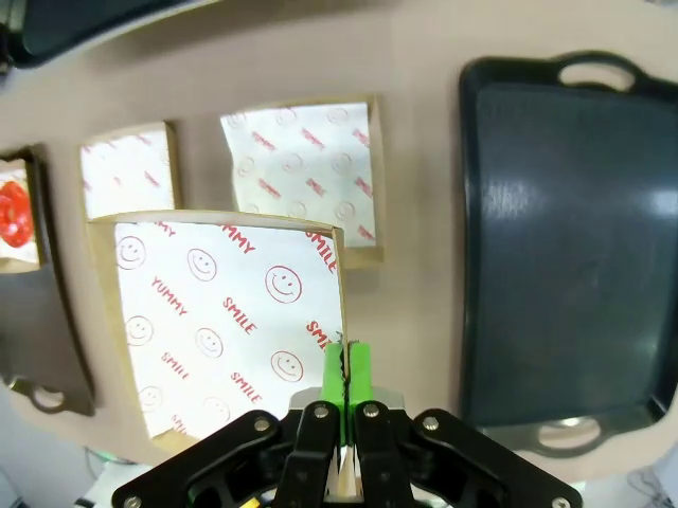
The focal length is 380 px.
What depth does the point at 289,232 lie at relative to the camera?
14.5cm

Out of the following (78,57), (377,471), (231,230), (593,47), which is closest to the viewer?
(377,471)

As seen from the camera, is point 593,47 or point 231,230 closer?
point 231,230

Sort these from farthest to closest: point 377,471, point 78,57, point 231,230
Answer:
point 78,57 > point 231,230 > point 377,471

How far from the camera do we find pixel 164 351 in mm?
177

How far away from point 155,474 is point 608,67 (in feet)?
1.413

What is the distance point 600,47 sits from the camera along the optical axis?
27.0 centimetres

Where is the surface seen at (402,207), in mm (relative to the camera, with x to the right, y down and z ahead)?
(56, -49, 341)

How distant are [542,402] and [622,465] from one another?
0.216m

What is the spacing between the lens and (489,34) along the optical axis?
288mm

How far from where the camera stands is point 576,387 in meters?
0.354

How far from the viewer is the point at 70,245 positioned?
1.335 ft

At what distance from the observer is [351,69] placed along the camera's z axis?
316 mm

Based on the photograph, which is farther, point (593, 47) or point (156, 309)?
point (593, 47)

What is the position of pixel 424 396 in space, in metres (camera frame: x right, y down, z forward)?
(0.090, 0.143, 0.388)

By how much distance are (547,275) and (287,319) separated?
27.9cm

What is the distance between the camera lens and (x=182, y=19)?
12.63 inches

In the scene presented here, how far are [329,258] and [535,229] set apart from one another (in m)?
0.256

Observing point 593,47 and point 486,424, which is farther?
point 486,424

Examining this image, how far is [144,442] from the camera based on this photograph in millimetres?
475

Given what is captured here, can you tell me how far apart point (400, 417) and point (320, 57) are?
1.041 feet

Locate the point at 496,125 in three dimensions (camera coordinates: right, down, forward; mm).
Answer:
(138, -121, 305)

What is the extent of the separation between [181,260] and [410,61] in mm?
266
